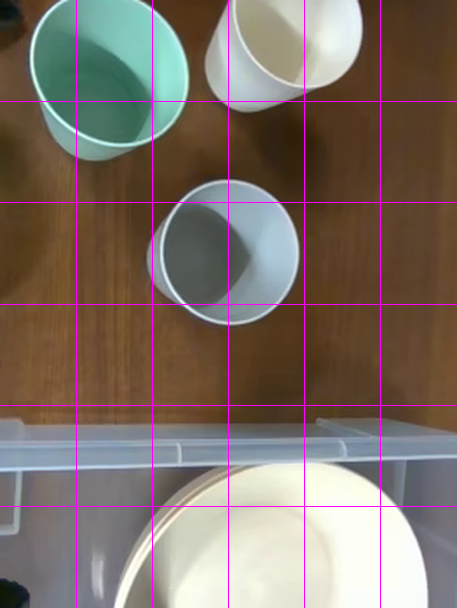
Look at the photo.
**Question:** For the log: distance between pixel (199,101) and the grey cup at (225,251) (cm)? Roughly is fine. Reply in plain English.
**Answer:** I get 10 centimeters.

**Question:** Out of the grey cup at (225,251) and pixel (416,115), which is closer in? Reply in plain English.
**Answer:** The nearer one is the grey cup at (225,251).

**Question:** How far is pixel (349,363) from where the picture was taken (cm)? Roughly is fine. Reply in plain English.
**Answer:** It's 43 centimeters away.

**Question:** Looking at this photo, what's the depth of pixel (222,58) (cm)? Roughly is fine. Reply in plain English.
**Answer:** Roughly 34 centimeters from the viewpoint.

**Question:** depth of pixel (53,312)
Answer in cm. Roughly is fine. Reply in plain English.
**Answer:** Approximately 35 centimeters.

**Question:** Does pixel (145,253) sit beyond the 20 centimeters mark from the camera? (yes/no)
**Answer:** yes

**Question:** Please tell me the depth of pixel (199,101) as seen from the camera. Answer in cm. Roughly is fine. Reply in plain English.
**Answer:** Roughly 38 centimeters.

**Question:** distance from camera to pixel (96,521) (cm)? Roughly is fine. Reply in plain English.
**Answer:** It's roughly 36 centimeters from the lens.

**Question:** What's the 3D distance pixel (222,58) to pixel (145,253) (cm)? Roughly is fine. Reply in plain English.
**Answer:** ~13 centimeters

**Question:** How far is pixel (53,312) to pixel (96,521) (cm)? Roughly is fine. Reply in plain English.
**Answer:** approx 14 centimeters

